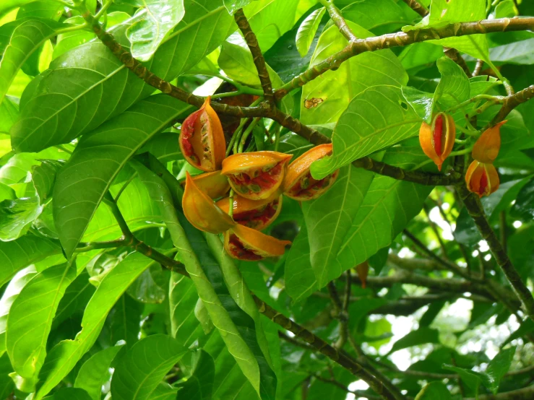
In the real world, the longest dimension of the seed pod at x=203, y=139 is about 2.5 inches.
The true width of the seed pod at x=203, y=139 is 1.6 inches.
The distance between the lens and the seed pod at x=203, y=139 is 32.1 inches.
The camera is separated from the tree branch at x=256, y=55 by 32.2 inches.
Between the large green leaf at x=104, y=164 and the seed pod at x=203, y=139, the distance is 4.1 inches.
